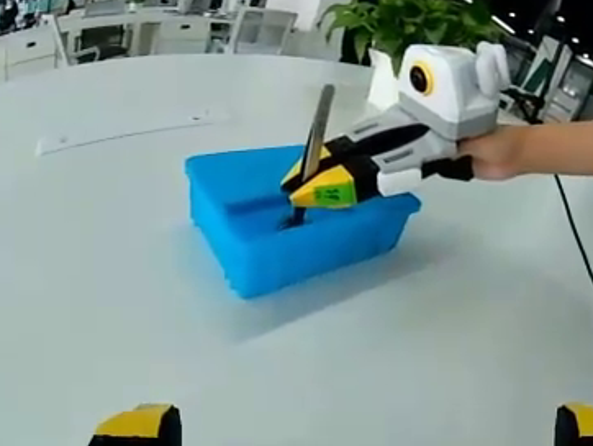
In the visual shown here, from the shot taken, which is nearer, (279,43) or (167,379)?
(167,379)

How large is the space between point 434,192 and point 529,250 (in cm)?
14.8

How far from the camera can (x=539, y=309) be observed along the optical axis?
0.269 metres

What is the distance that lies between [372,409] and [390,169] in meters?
0.167

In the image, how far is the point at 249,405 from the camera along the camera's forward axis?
169 millimetres

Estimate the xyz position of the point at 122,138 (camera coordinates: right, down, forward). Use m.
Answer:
(-0.234, -0.113, 0.408)

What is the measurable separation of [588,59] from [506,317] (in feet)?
20.122

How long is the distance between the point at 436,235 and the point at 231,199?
212mm

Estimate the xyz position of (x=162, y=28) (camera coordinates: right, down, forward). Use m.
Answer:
(-1.049, -1.429, 2.140)

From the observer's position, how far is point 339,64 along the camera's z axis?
1.242 m

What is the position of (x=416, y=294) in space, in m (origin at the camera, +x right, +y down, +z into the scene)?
(0.097, 0.058, 0.264)

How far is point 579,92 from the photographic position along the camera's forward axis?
3960mm

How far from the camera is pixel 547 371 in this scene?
0.676 feet

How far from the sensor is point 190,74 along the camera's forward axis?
0.733 m

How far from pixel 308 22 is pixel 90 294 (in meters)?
3.222

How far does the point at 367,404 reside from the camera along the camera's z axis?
17.8 cm

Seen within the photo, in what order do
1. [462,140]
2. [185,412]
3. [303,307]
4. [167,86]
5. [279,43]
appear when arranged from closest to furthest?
[185,412]
[303,307]
[462,140]
[167,86]
[279,43]

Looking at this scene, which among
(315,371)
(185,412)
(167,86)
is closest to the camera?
(185,412)

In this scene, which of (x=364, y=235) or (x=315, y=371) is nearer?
(x=315, y=371)

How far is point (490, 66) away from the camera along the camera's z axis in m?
0.206

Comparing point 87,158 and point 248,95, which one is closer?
point 87,158

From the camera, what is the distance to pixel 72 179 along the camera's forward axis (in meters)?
0.316

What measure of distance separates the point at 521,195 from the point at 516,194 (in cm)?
1.2
